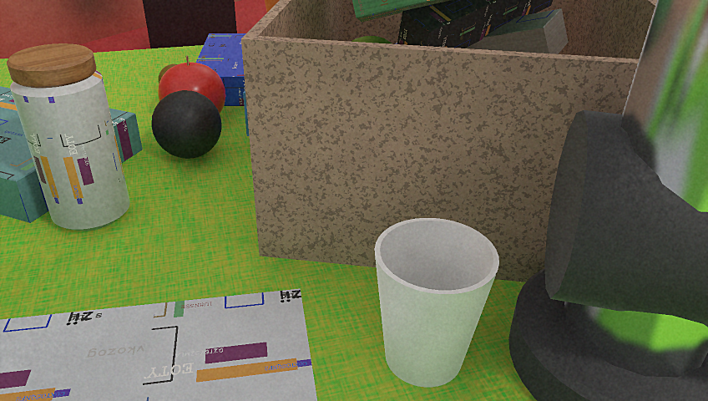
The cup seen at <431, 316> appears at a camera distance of 30.2 cm.
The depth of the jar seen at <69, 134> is 41.9 cm.
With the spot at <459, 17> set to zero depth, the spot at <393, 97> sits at -17.1 cm.
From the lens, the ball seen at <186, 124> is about 53.4 cm away.
